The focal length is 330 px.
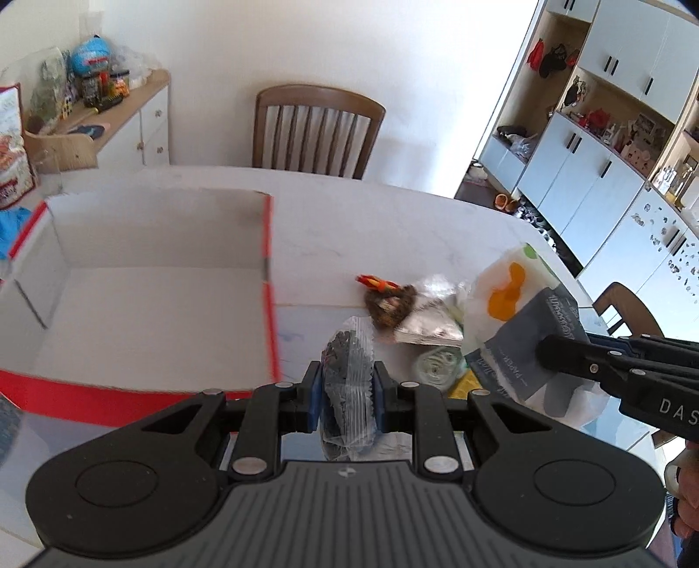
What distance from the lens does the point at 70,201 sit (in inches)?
9.97

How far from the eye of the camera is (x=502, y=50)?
3.066 feet

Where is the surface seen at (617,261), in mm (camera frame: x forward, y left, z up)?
(1568, -1749, 193)

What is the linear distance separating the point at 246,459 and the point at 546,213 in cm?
272.8

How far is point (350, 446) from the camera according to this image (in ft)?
0.414

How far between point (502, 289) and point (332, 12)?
3.635ft

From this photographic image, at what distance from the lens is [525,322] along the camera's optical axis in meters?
0.168

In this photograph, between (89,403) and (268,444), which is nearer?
(268,444)

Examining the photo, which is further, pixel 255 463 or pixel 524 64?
pixel 524 64

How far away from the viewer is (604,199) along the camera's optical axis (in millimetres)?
1620

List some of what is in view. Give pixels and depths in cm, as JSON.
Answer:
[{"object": "wooden chair", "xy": [315, 127], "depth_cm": 107.3}, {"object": "red box", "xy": [268, 308], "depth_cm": 23.1}, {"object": "silver snack bag", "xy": [430, 328], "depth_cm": 33.4}, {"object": "round grey-green case", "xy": [437, 367], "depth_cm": 34.2}, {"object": "marble table", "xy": [393, 227], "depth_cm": 52.1}]

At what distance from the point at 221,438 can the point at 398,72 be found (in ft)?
4.160

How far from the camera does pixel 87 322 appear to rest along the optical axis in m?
0.279

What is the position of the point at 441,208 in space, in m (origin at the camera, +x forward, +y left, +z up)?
(0.609, -0.187, 0.162)

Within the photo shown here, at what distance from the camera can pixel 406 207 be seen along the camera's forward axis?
0.572m

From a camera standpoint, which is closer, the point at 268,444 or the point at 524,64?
the point at 268,444

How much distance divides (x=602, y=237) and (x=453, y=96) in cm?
147.3

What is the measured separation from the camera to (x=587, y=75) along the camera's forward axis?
1609 mm
